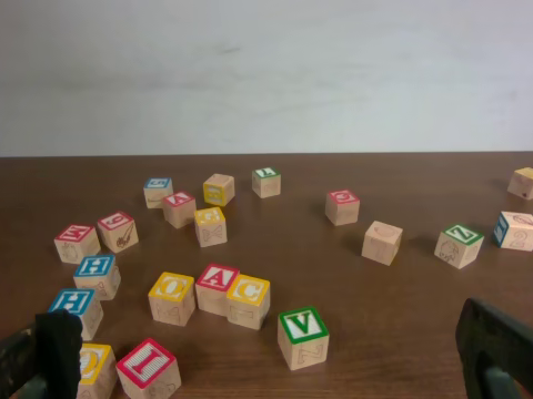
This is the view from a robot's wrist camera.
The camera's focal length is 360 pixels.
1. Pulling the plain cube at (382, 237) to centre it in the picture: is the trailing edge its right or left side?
right
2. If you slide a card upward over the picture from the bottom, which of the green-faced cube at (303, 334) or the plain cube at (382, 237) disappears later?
the plain cube
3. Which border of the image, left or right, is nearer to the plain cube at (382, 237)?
right
